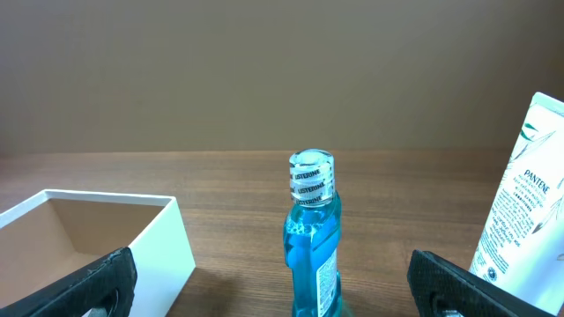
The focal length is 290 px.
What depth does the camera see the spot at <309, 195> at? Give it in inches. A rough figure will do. about 8 in
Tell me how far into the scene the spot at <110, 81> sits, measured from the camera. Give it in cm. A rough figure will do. about 63 cm
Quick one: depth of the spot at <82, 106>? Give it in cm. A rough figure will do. about 68 cm
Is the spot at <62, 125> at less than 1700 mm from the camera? yes
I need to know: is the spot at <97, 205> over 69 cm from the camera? no
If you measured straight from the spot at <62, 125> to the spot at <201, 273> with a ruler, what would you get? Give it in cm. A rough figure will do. about 63 cm
